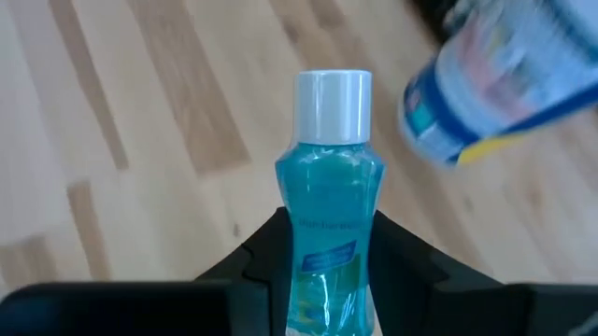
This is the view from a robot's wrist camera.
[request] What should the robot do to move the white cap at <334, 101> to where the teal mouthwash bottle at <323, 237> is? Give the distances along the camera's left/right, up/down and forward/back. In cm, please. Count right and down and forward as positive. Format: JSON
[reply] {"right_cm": -0.3, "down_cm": 3.9, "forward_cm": 0.3}
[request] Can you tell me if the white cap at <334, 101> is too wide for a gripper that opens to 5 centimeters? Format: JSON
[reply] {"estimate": false}
